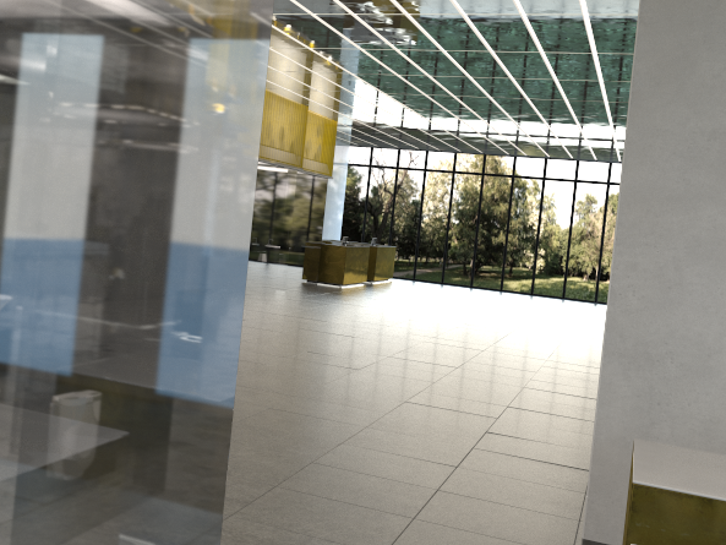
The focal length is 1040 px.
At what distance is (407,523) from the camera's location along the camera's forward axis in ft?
30.6

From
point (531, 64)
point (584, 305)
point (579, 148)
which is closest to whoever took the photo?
point (531, 64)

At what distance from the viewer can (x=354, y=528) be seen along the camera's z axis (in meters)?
8.89

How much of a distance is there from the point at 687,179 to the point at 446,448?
4.48 metres

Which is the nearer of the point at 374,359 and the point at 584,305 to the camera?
the point at 374,359

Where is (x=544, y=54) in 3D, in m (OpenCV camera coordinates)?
(3.29, -4.17, 21.59)

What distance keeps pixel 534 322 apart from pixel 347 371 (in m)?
16.4

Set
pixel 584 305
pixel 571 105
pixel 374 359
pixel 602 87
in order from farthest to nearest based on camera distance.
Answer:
pixel 584 305 > pixel 571 105 > pixel 602 87 > pixel 374 359

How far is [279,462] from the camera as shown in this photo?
10726mm

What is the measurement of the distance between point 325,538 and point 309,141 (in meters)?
27.8

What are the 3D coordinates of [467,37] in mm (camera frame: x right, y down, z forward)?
(1772, -4195, 19795)

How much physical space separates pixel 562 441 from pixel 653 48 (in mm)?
6139

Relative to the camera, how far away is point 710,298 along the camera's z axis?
9.59 meters

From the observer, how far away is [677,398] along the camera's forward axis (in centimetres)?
966

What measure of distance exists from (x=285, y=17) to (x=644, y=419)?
11136 millimetres

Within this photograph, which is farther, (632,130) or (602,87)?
(602,87)

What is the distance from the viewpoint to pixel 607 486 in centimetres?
979

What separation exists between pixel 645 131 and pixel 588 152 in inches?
1376

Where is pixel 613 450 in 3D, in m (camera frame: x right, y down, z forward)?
(1.95, 1.45, 9.77)

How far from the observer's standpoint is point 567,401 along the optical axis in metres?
18.0

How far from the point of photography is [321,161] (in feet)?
122

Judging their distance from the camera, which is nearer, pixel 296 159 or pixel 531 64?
pixel 531 64

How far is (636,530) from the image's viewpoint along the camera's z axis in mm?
6732
